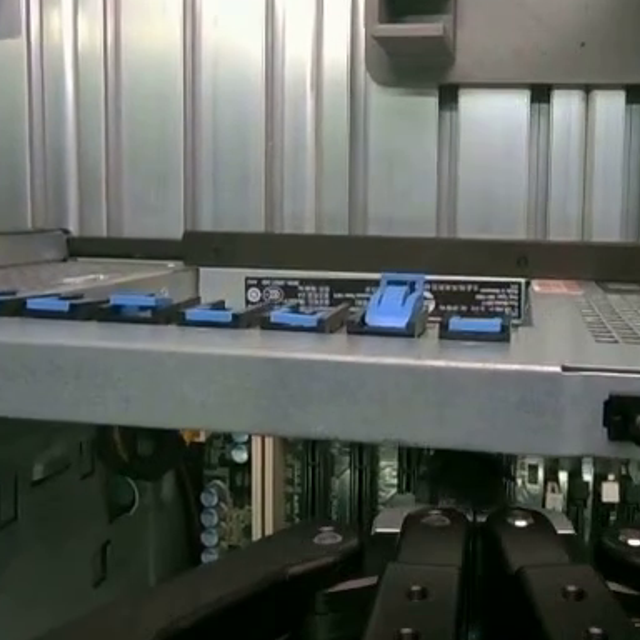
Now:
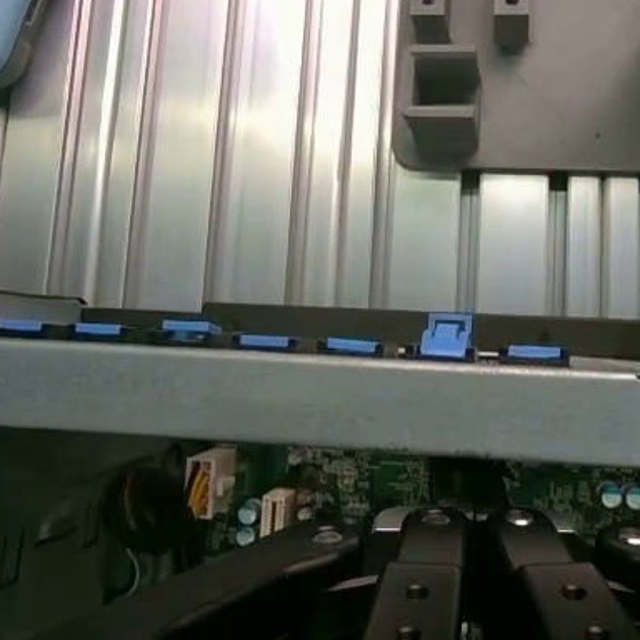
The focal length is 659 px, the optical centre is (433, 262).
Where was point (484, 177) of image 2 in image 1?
[462, 91]
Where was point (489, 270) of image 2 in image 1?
[469, 184]
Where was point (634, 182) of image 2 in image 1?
[620, 93]
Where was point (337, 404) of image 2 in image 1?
[270, 394]
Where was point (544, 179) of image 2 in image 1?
[525, 92]
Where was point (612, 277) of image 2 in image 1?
[594, 195]
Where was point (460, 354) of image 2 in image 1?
[403, 326]
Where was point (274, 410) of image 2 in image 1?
[210, 400]
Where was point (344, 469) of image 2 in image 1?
hidden
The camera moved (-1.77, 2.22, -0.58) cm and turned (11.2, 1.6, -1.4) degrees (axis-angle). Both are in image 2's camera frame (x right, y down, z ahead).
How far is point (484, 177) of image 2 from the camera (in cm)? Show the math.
Same point in image 1: (462, 91)
Lens distortion: small
Corrected for the turn = (462, 91) rotated by (-11.2, -1.6, 1.4) degrees = (445, 224)
Shift in y = 224 - 177 = 47 px
Pixels from centre = 224 - 262 = -38 px
Depth = (focal length * move down - pixels from centre * move ahead) / shift = (659 * 2.22 - (-38) * (-0.58)) / 47 = (1462.98 - 22.04) / 47 = 1440.94 / 47 = 30.7 cm
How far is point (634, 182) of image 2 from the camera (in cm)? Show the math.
Same point in image 1: (620, 93)
Lens distortion: small
Corrected for the turn = (620, 93) rotated by (-11.2, -1.6, 1.4) degrees = (597, 230)
Shift in y = 230 - 182 = 48 px
Pixels from centre = 230 - 262 = -32 px
Depth = (focal length * move down - pixels from centre * move ahead) / shift = (659 * 2.22 - (-32) * (-0.58)) / 48 = (1462.98 - 18.56) / 48 = 1444.42 / 48 = 30.1 cm
